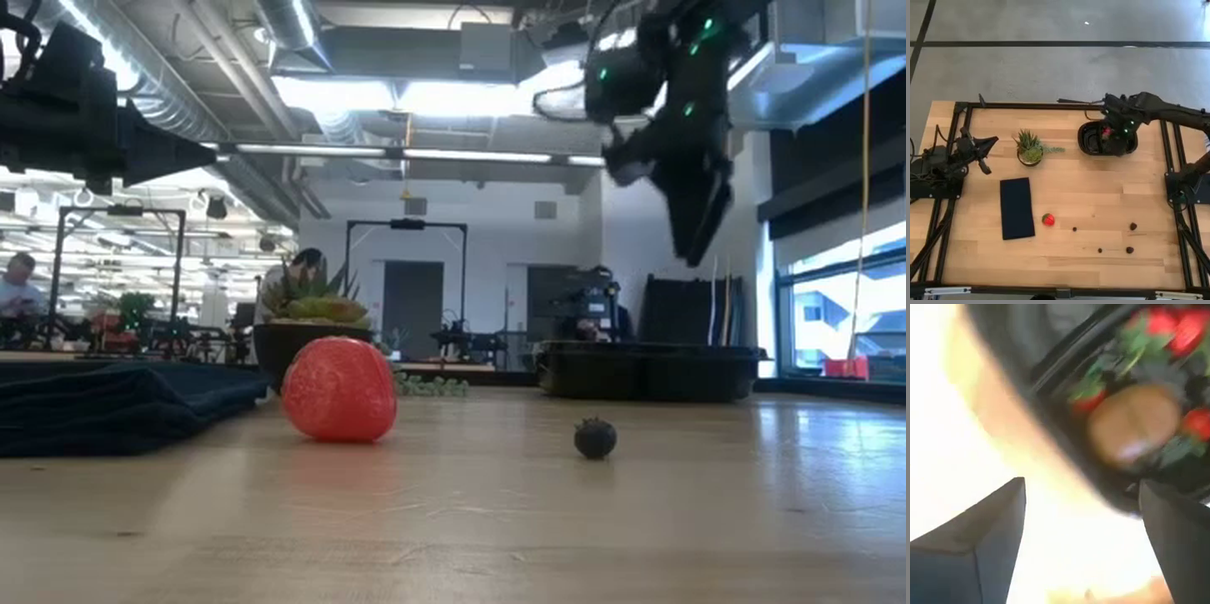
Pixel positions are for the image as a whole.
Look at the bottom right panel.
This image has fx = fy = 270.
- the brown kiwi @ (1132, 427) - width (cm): 6.6
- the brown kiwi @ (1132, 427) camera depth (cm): 18.2
